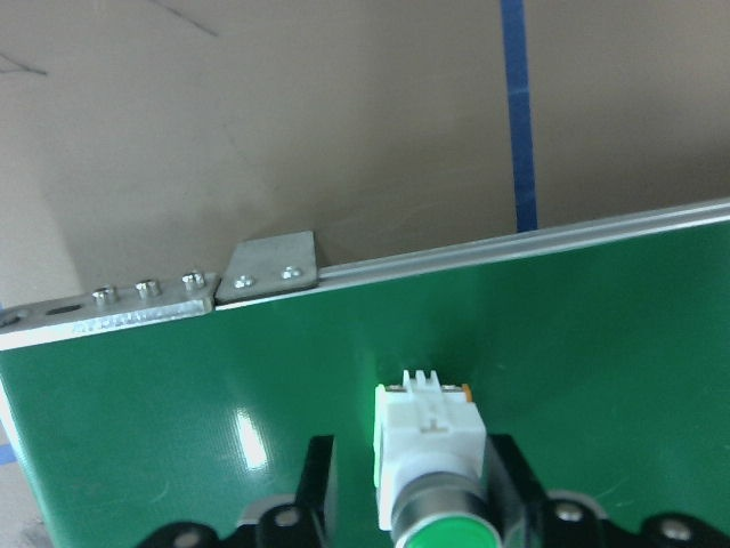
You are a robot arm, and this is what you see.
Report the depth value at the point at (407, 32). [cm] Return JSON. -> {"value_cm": 21.8}
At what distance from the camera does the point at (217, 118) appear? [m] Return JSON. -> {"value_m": 0.219}
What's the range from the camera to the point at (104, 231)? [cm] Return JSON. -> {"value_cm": 22.7}
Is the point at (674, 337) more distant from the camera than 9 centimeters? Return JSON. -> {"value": true}
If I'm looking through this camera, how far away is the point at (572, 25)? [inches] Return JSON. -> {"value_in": 8.9}
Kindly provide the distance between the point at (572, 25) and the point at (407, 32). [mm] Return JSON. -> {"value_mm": 71}
